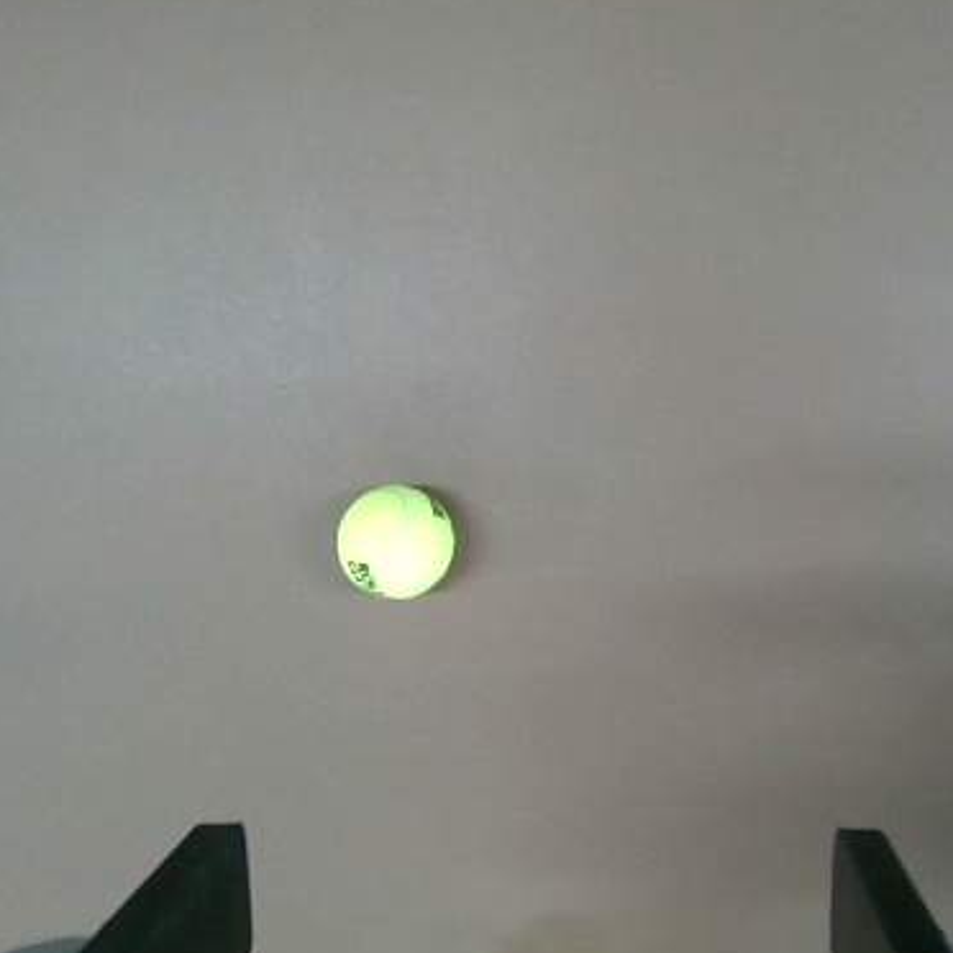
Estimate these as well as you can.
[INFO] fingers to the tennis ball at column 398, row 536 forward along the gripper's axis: 16.6 inches
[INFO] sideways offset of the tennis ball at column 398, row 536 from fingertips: Left 4.3 inches
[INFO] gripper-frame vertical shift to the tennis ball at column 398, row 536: Up 0.4 inches
